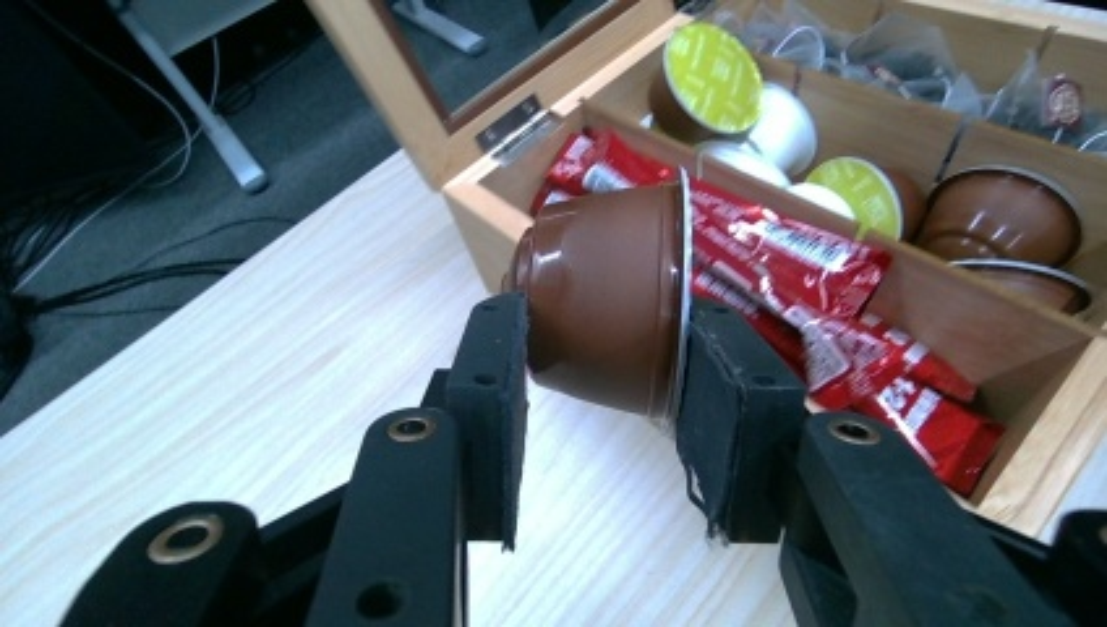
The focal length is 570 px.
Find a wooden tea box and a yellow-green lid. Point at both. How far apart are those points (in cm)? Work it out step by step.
Wooden tea box: at (1024, 348), depth ≈ 17.6 cm
Yellow-green lid: at (847, 176), depth ≈ 23.6 cm
Gap across the image ≈ 7.3 cm
Depth gap = 23.6 − 17.6 = 6.0 cm
Distance = √(gap across the image² + depth gap²) = √(7.3² + 6.0²) = 9.4 cm
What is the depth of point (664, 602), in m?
0.206
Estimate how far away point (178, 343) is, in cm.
33.4
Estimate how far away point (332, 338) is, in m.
0.312
